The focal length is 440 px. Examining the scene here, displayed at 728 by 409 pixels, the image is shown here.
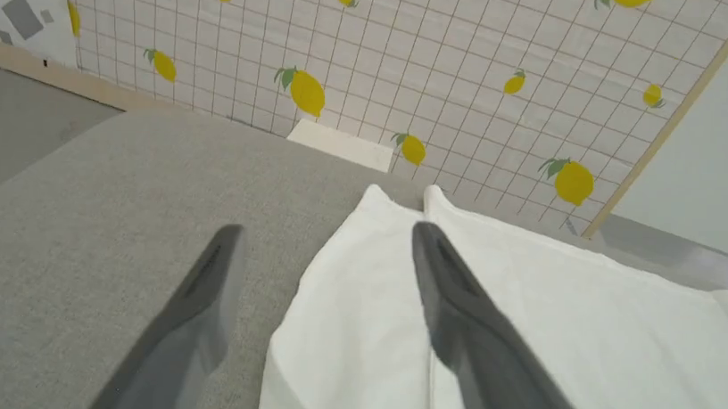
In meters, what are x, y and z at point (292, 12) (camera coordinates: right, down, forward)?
(-0.145, -0.387, 0.870)

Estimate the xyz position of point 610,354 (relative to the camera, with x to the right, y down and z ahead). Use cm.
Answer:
(18.1, 11.0, 34.0)

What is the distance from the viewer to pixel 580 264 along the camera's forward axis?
0.433 m

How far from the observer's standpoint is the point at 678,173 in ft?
3.659

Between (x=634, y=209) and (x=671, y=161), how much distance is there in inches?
5.75

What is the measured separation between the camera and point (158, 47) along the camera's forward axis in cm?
95.6

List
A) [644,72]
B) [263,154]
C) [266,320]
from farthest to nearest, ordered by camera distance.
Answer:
[644,72]
[263,154]
[266,320]

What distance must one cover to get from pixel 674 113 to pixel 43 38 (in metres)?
1.395

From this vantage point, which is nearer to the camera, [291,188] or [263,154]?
[291,188]

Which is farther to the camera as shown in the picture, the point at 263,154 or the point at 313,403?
the point at 263,154

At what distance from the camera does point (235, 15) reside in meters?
0.889

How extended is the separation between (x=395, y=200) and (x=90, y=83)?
3.261 ft

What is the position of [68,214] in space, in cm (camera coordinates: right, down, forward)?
(-21.8, 0.7, 29.8)

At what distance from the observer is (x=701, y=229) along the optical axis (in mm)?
1185

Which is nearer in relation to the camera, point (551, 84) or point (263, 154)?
point (263, 154)

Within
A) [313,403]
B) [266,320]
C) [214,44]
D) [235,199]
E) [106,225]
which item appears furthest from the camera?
[214,44]

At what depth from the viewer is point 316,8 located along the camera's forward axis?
0.859 metres

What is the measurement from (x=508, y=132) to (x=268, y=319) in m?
0.782

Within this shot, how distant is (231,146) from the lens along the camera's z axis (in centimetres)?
43.4

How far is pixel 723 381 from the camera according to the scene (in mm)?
353

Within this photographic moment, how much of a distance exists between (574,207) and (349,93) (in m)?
0.547

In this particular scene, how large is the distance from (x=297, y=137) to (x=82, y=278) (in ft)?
2.249

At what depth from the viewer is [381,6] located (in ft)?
2.757
